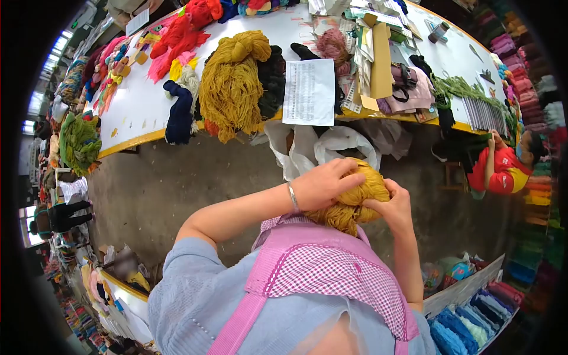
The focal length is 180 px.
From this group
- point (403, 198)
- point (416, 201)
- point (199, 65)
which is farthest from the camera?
point (416, 201)

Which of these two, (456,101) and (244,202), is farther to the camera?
(456,101)

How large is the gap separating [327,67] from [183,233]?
747 mm

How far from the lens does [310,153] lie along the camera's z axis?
970 millimetres

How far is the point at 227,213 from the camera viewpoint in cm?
30.5

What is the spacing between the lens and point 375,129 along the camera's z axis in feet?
3.637

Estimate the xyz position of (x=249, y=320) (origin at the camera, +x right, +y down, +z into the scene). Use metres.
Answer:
(-0.050, 0.144, 0.149)

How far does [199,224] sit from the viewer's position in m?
0.294

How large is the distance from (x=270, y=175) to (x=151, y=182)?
1.276 metres

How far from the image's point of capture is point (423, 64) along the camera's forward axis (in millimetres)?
665

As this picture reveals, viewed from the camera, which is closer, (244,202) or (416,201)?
(244,202)

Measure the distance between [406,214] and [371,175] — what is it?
0.362 feet

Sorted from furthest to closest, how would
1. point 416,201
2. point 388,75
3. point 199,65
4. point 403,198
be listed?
point 416,201 > point 199,65 > point 388,75 > point 403,198

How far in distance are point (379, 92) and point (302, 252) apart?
0.671 meters

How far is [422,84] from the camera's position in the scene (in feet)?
1.992

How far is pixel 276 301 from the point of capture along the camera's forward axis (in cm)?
17.2

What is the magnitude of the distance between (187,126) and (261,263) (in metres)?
0.745

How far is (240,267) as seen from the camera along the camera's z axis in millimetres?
197

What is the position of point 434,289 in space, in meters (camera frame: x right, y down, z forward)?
(1.423, 1.077, 1.227)

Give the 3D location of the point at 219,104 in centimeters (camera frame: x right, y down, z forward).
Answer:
(-26.2, -27.2, 53.2)

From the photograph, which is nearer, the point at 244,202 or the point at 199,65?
the point at 244,202

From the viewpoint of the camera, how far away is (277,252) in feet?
0.785

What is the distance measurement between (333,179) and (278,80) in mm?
516
